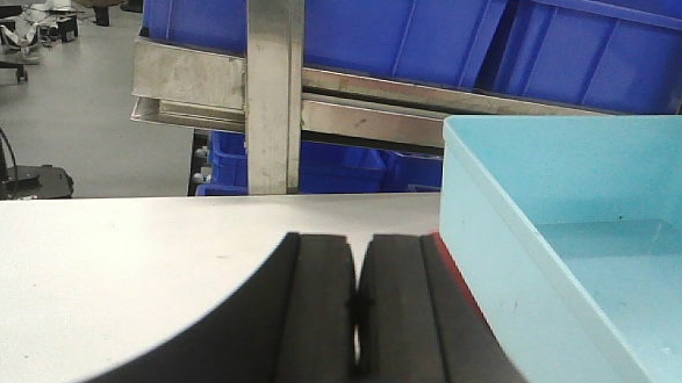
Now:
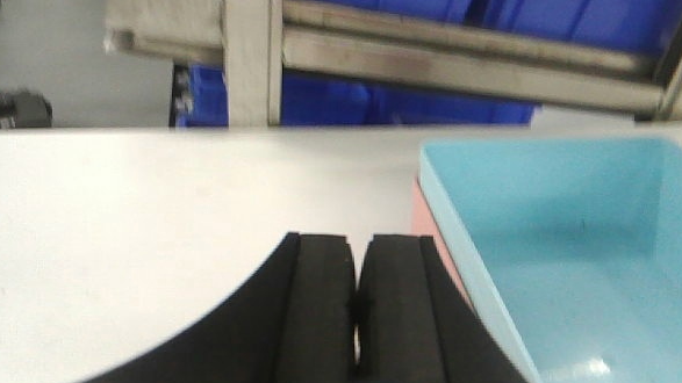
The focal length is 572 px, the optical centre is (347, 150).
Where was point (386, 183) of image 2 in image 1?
hidden
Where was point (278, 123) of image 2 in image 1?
[296, 190]
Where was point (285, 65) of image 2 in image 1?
[303, 130]
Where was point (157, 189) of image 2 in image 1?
[178, 251]
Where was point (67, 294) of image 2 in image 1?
[88, 354]
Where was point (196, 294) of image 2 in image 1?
hidden
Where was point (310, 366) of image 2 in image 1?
on the gripper
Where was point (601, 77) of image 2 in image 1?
hidden
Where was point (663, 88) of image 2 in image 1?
hidden
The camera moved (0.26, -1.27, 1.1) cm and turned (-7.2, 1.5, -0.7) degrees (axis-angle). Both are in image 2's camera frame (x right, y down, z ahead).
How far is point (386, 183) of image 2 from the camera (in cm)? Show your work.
In image 1: hidden, so can't triangulate
Depth: about 63.4 cm
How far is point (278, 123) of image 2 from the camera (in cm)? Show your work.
In image 1: (296, 190)
Lens distortion: small
Corrected for the turn = (296, 190) rotated by (7.2, -1.5, 0.7) degrees = (281, 117)
Parallax in y = 117 - 123 = -6 px, too small to triangulate
Depth: about 70.6 cm
